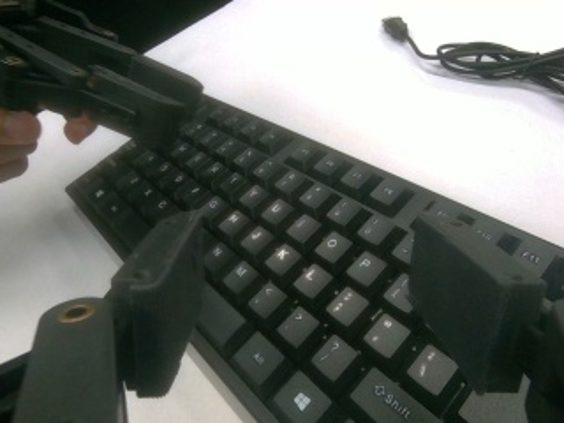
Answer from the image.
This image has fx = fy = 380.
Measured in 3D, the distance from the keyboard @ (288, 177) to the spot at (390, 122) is 9.4 cm.
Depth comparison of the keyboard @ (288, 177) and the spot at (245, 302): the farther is the keyboard @ (288, 177).
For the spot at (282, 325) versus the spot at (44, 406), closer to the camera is the spot at (44, 406).
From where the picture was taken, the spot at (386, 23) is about 33.9 cm away.
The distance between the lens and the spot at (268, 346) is 15.3 cm.
